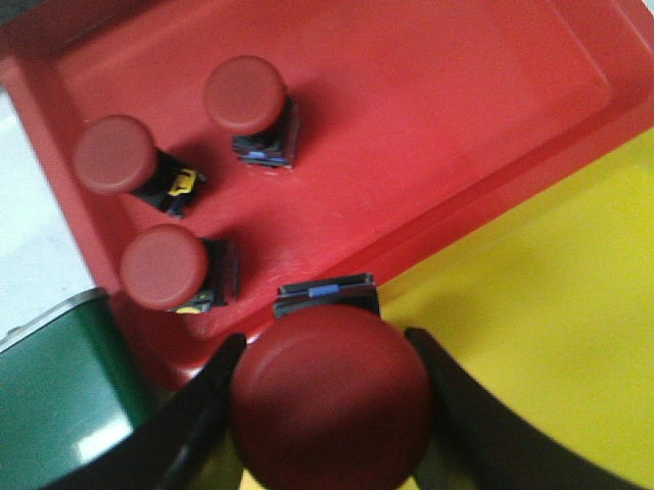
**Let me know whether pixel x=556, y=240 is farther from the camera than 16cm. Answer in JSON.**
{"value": true}

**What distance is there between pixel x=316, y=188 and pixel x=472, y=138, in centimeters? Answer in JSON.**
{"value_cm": 9.8}

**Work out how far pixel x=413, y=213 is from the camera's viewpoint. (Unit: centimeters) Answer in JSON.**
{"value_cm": 29.6}

